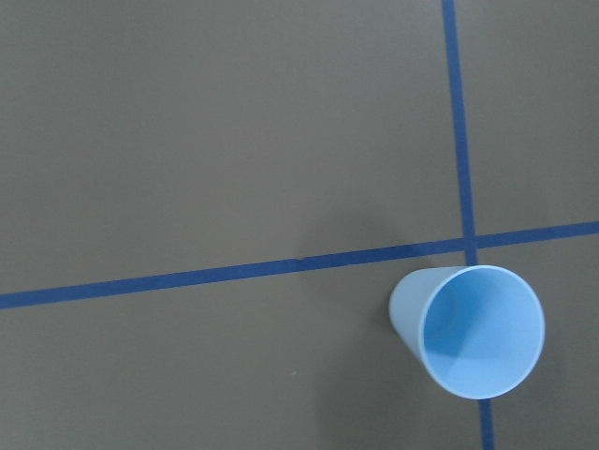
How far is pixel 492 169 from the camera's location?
12.64 inches

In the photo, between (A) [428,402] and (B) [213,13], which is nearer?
(B) [213,13]

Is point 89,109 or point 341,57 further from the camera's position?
point 341,57

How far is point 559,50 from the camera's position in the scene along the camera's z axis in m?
0.327

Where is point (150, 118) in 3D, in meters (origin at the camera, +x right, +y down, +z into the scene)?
(-0.099, -0.072, 0.288)

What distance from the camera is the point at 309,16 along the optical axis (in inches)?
11.87

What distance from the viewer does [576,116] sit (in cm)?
33.0

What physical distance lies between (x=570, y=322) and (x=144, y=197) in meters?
0.328

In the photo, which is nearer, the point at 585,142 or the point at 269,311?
the point at 269,311

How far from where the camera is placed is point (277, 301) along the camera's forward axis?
0.302m

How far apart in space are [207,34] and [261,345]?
0.705ft

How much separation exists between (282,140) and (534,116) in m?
0.191

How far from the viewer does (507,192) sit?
12.73 inches

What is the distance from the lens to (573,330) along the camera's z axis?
13.15 inches

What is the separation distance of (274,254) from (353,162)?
85 millimetres

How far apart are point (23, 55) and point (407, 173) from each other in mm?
267

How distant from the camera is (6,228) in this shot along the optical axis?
0.915 ft

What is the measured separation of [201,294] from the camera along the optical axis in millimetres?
295

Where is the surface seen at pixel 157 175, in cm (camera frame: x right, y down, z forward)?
(-9.5, -3.4, 29.0)

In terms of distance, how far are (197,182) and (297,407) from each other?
0.563 ft

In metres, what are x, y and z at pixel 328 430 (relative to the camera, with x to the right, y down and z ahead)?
(0.020, 0.145, 0.310)
